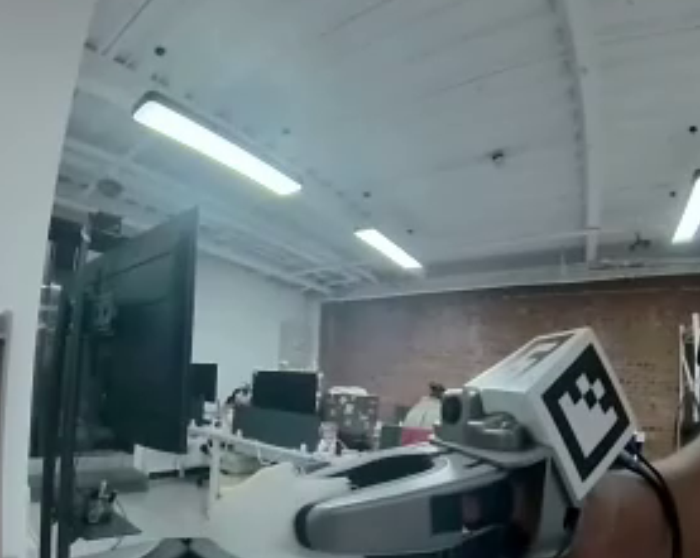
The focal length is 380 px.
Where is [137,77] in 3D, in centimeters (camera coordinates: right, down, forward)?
(-109.2, -122.9, 188.6)

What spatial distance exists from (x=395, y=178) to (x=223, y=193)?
143.8cm

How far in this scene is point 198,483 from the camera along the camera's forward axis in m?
3.539

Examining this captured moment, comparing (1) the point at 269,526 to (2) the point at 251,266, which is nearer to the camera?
(1) the point at 269,526

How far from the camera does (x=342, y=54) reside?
2.037 meters

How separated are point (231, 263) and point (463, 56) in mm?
3072

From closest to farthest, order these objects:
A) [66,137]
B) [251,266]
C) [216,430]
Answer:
[66,137] → [216,430] → [251,266]

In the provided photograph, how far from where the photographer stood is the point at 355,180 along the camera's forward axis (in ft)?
10.939

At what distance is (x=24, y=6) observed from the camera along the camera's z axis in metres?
0.745

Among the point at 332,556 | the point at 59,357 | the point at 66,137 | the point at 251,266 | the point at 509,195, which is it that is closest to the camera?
the point at 332,556

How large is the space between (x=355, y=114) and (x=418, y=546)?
8.701 feet

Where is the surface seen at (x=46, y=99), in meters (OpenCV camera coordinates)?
(-0.750, -0.540, 0.783)

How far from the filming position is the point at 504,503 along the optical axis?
19.0 centimetres

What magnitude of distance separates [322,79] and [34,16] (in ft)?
5.330

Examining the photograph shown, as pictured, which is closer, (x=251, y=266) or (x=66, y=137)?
(x=66, y=137)

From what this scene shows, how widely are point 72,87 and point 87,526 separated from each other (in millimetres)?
1500

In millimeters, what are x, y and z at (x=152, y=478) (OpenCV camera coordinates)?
(-1974, 2159, 3328)

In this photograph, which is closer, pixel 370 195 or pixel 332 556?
pixel 332 556

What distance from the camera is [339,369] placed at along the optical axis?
5294mm

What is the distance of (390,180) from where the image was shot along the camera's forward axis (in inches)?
132.07

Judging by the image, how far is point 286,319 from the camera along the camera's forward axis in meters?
4.937

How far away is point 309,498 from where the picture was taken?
16.7 cm

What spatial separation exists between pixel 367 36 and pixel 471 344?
3705 millimetres
